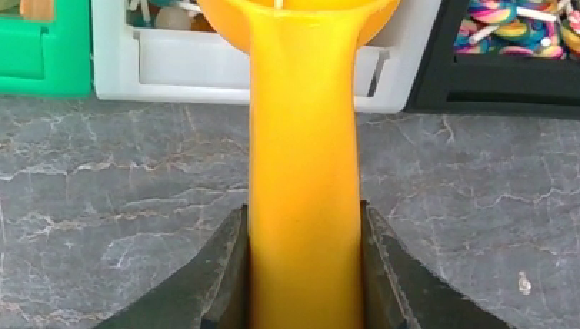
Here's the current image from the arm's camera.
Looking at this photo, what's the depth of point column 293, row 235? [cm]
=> 11.9
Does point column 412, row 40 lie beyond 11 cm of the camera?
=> Yep
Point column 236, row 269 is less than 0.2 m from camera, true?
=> Yep
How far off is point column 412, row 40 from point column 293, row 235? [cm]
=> 13.3
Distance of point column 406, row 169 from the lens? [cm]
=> 27.9
